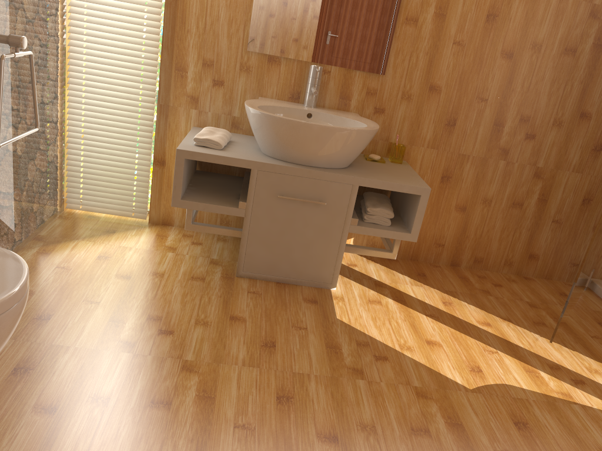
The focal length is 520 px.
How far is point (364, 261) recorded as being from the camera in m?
2.90

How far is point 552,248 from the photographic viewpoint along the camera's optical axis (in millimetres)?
3040

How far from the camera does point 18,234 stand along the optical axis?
2294 mm

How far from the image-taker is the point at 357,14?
8.26 ft

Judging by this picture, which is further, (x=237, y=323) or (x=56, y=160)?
(x=56, y=160)

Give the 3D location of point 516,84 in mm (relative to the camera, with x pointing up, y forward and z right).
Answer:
(727, 2680, 1108)

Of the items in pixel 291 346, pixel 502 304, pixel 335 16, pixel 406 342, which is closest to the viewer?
pixel 291 346

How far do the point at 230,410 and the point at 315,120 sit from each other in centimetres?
147

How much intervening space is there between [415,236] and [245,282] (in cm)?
82

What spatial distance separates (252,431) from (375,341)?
2.46ft

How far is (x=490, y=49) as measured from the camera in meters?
2.61

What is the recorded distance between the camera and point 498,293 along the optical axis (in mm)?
2806

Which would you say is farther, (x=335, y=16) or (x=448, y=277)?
(x=448, y=277)

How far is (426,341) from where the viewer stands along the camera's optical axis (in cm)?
222

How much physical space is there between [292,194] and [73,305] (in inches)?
39.3

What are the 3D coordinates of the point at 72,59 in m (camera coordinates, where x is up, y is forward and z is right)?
(0.81, 2.53, -1.11)

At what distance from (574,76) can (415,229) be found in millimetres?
1207

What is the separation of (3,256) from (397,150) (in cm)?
193

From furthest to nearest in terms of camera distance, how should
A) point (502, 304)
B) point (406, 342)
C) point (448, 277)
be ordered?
point (448, 277), point (502, 304), point (406, 342)

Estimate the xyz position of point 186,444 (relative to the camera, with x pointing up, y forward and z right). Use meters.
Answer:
(-0.62, 1.47, -0.32)

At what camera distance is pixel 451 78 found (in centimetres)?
266

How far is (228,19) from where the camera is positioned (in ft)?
8.22

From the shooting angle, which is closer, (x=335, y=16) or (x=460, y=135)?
(x=335, y=16)
